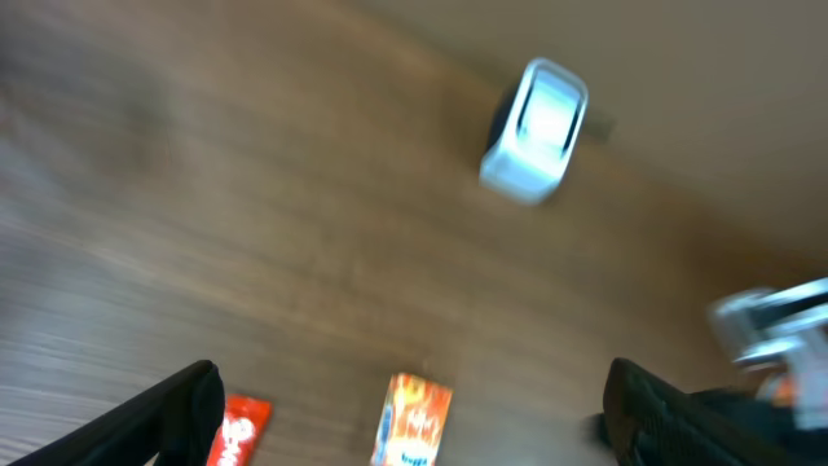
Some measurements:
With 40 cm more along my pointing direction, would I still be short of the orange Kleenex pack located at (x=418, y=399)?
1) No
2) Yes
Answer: 1
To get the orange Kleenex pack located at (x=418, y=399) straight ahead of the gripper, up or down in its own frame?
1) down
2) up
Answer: 1
